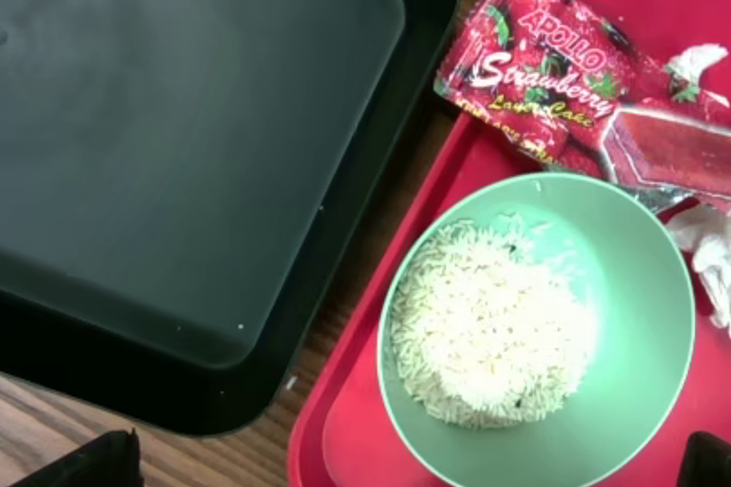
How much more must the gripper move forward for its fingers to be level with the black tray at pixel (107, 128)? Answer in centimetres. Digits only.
13.5
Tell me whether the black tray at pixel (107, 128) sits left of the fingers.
yes
